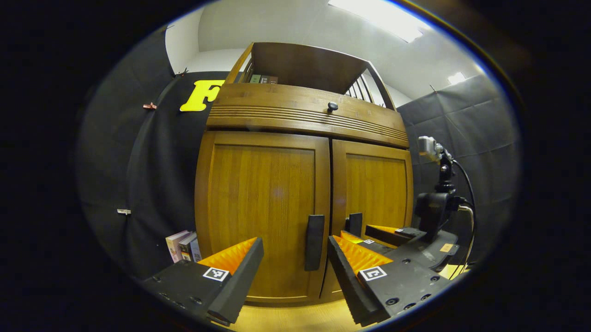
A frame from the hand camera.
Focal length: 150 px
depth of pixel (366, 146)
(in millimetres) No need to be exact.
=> roughly 333 mm
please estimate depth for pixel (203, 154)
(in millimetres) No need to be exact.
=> roughly 259 mm
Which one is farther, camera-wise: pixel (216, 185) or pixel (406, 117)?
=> pixel (406, 117)
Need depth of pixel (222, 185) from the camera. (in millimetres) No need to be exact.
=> roughly 263 mm
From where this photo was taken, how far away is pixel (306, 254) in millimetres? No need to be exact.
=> roughly 231 mm
